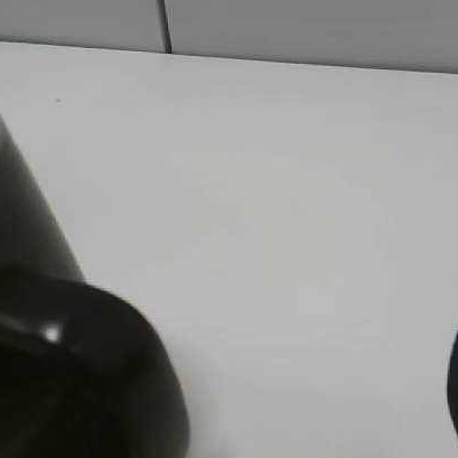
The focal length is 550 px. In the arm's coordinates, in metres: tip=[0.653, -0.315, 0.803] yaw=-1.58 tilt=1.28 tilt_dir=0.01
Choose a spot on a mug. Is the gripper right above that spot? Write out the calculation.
Mug: at (64, 413)
Where the gripper would land: (302, 450)
Gap right in the image ≈ -0.036 m
Gap up in the image ≈ -0.025 m, after correcting for the viewing angle (in raw pixels, the point is above the landing spot)
Image right, in the arm's axes = (cos(yaw), sin(yaw)) = (cos(-1.58), sin(-1.58)) = (-0.009, -1.000)
Image up, in the arm's axes = (-sin(yaw), cos(yaw)) = (1.000, -0.009)
Move = gap right × image right + gap up × image up = -0.036 × (-0.009, -1.000) + (-0.025) × (1.000, -0.009) = (-0.025, 0.036) m
Target = tip + move = (0.653, -0.315) + (-0.025, 0.036) = (0.628, -0.279) m
Length of the move = √((-0.025)² + 0.036²) = 0.044 m
Lined up (within 0.02 m)? 0.044 ≥ 0.02, so no
